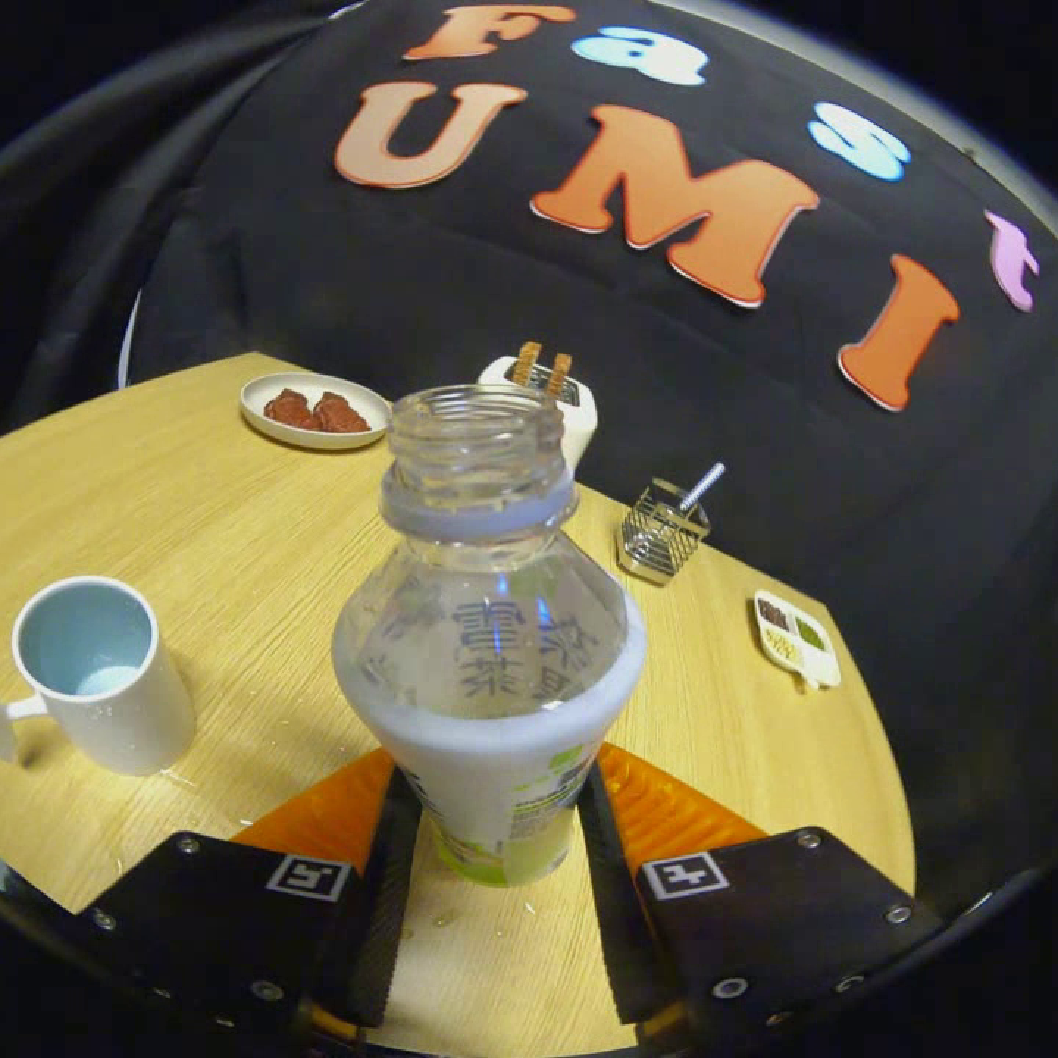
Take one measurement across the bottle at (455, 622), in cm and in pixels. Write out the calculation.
Physical size ≈ 5.5 cm
Endpoints: (353, 595), (639, 672)
Apparent size = sqrt((639 - 353)^2 + (672 - 595)^2) = 296 px
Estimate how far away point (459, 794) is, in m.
0.088
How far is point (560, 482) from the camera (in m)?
0.077
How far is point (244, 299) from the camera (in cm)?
65.4
